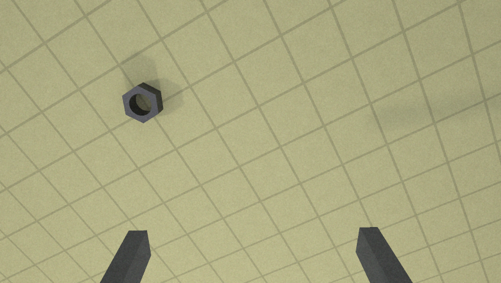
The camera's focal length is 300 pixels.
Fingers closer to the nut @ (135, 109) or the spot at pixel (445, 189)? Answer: the nut @ (135, 109)
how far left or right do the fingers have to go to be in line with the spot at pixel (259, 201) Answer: right 0.2 inches
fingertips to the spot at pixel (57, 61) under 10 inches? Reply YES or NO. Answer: YES
